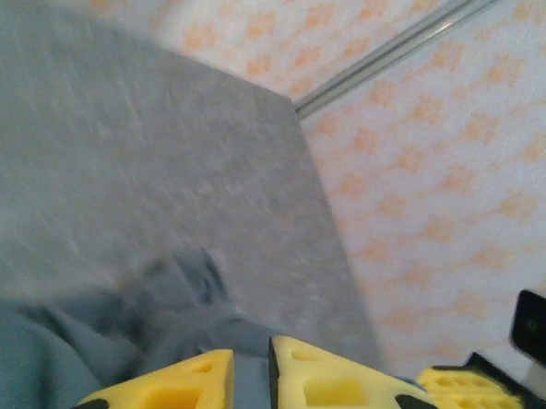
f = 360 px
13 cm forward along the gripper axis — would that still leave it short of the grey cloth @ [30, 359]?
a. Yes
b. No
b
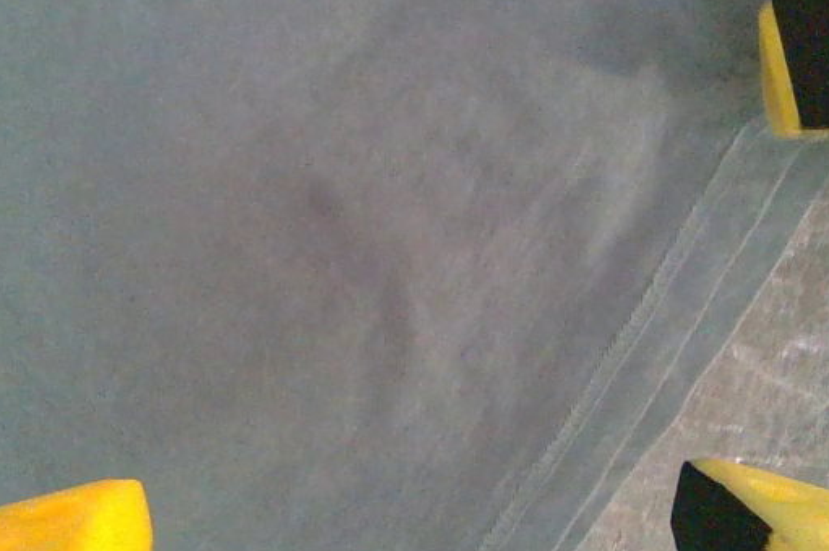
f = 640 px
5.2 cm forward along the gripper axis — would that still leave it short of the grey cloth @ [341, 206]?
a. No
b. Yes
b
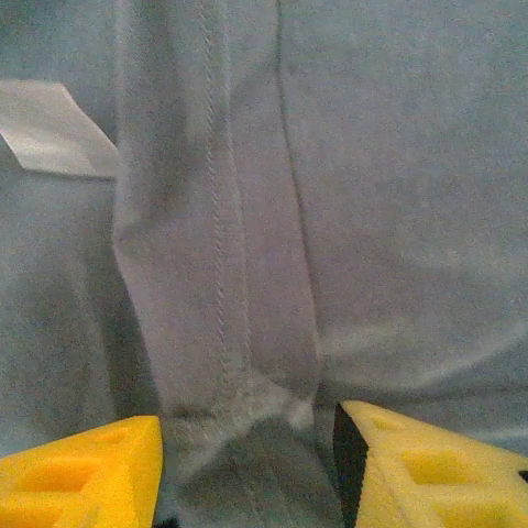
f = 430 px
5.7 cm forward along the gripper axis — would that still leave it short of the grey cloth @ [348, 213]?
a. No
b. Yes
a
